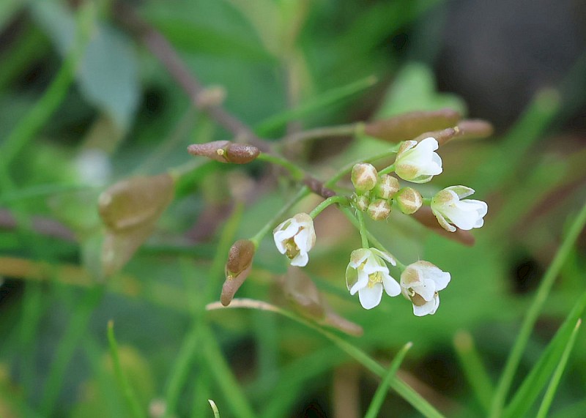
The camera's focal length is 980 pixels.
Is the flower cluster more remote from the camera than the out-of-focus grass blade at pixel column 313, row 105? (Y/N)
N

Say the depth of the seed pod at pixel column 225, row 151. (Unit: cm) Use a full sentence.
In this image, the depth of the seed pod at pixel column 225, row 151 is roughly 6.1cm.

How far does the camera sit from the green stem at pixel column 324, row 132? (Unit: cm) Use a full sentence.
The estimated depth of the green stem at pixel column 324, row 132 from the camera is 7.5cm.

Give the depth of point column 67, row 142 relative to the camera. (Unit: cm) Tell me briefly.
Point column 67, row 142 is at a depth of 10.6cm.

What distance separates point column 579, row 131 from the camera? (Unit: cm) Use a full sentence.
The estimated depth of point column 579, row 131 from the camera is 11.3cm.

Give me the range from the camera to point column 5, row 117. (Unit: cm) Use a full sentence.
The distance from the camera to point column 5, row 117 is 10.1cm.

